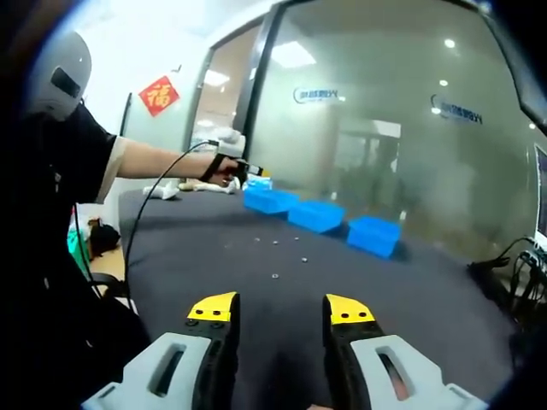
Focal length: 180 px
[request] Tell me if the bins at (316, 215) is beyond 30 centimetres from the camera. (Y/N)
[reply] Y
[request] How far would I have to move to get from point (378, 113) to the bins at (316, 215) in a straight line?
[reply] 50.6 centimetres
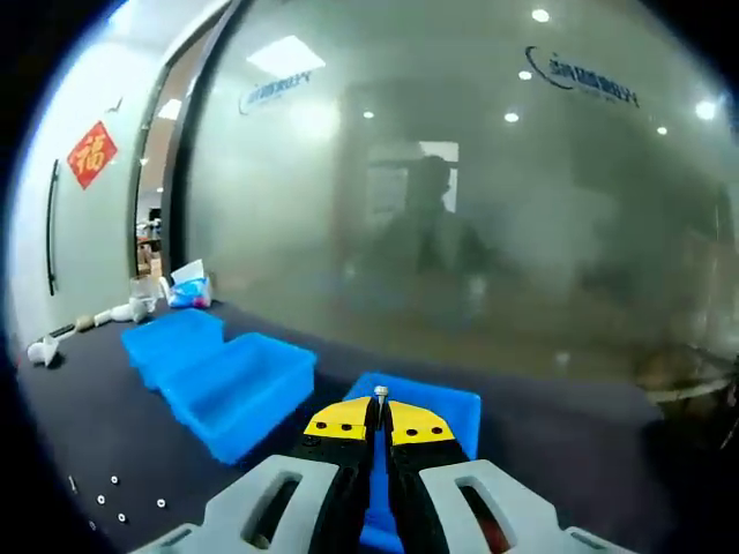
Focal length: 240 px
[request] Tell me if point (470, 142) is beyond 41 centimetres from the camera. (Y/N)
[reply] N
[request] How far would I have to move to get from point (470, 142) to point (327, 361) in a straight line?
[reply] 39.0 centimetres
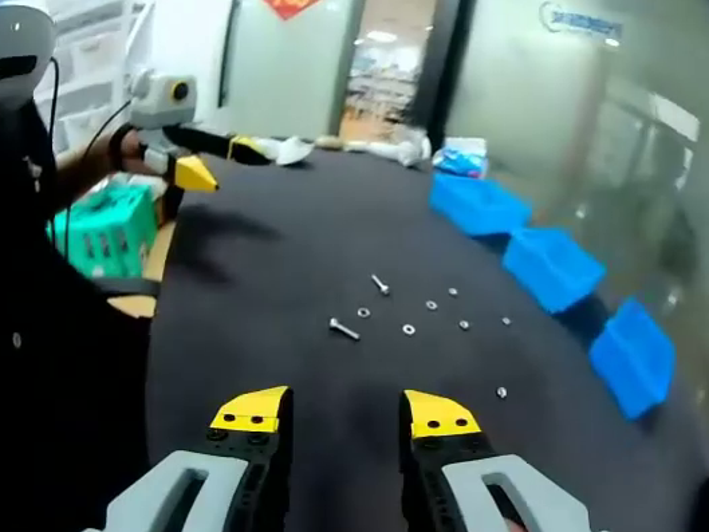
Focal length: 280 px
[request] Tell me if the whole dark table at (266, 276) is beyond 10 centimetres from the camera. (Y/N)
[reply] Y
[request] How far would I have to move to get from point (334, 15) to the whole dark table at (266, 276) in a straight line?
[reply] 174.1 centimetres
